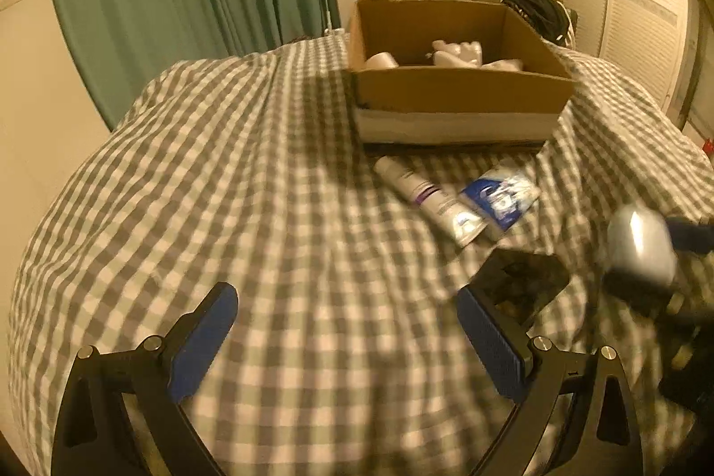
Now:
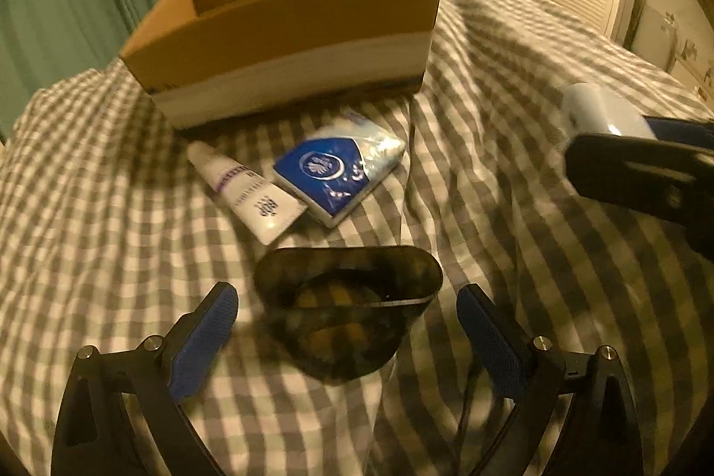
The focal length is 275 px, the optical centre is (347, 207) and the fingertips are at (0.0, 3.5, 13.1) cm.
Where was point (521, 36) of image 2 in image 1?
[611, 123]
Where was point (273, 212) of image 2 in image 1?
[465, 224]
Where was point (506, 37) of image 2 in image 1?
[600, 120]
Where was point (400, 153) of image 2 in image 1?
[536, 198]
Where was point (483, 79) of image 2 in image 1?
[583, 150]
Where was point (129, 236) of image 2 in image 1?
[336, 222]
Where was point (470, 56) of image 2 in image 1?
[574, 129]
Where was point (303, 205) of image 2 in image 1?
[485, 223]
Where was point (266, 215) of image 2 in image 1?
[461, 225]
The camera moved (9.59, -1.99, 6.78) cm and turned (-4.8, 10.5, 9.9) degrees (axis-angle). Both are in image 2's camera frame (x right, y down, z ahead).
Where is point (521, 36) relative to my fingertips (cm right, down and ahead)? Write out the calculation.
Match in image 1: (611, 123)
Lens distortion: too large to triangulate
Estimated depth ≈ 15.3 cm
Right of the camera ≈ 13.7 cm
Down from the camera ≈ -13.5 cm
Offset = (right, down, depth) - fingertips = (13.7, -13.5, 15.3) - (0.0, 3.5, 13.1) = (13.7, -17.0, 2.2) cm
Between the fingers? no
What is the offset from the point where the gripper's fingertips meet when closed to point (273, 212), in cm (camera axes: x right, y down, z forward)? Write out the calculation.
Match in image 1: (465, 224)
Lens distortion: too large to triangulate
Estimated depth ≈ 14.9 cm
Right of the camera ≈ -4.2 cm
Down from the camera ≈ 0.3 cm
Offset = (right, down, depth) - fingertips = (-4.2, 0.3, 14.9) - (0.0, 3.5, 13.1) = (-4.2, -3.2, 1.8) cm
Between the fingers? no
